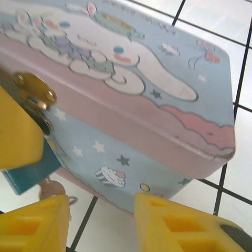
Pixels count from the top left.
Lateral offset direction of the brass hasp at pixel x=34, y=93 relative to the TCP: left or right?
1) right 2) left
2
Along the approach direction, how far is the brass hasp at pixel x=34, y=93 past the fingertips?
0.8 in
